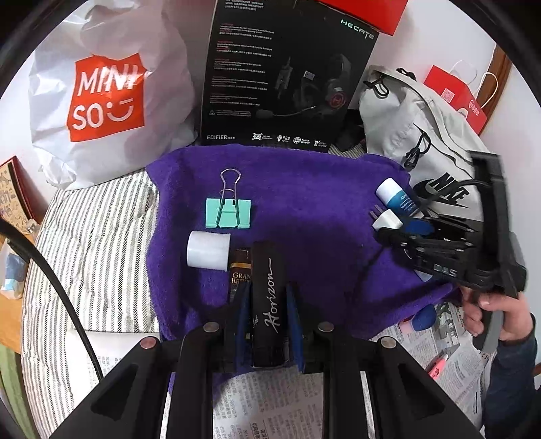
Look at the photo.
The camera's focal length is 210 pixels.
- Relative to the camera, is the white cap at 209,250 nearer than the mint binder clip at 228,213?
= Yes
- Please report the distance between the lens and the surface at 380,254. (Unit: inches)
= 8.4
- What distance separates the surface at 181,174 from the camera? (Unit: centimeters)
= 18.4
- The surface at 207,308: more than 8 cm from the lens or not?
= Yes
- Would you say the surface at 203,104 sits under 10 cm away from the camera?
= No
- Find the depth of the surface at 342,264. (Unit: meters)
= 0.195
